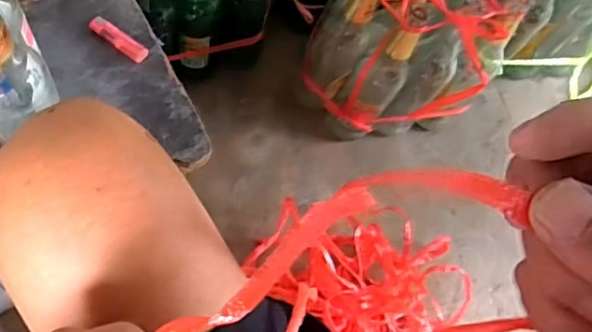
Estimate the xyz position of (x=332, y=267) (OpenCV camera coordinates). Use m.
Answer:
(0.041, 0.135, 0.749)

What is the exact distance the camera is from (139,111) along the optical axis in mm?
620

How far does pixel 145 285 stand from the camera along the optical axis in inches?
10.02

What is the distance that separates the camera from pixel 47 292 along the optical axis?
243 millimetres

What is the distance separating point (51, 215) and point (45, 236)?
10 millimetres

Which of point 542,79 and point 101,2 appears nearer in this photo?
point 101,2

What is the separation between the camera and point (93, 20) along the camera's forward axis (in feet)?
2.083

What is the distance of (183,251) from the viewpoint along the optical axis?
0.267 meters

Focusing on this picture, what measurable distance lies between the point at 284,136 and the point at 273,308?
593 millimetres

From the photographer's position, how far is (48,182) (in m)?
0.245

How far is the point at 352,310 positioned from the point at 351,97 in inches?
11.72

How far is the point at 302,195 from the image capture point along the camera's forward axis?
86.6cm

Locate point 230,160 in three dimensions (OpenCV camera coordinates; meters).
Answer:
(-0.109, -0.008, 0.867)

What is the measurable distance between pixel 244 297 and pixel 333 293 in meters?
0.560

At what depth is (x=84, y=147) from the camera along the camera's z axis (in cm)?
25.7

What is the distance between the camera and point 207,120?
0.886m

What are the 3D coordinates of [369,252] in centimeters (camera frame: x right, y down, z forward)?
(9.7, 12.5, 81.6)

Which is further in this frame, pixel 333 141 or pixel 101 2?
pixel 333 141

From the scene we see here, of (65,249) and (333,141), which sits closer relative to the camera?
(65,249)

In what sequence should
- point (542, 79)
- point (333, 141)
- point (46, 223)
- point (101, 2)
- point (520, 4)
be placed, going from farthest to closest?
point (542, 79) > point (333, 141) > point (520, 4) > point (101, 2) > point (46, 223)

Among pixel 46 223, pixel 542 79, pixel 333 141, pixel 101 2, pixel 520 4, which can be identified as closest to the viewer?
pixel 46 223

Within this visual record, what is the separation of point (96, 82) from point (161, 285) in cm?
42.4

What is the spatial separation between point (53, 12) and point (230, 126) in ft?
1.110
